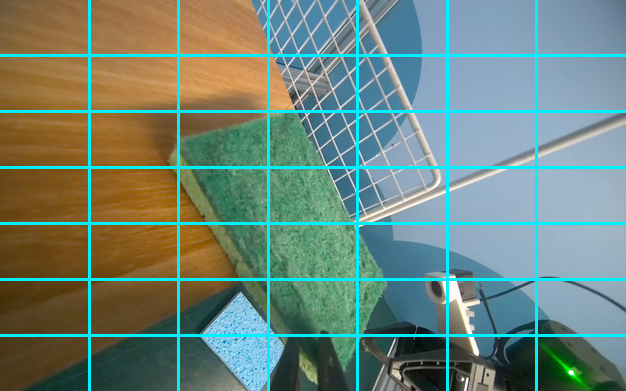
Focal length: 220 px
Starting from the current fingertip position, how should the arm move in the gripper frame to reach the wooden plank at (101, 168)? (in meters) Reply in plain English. 0.077 m to the left, 0.064 m up and 0.017 m forward, relative to the hand.
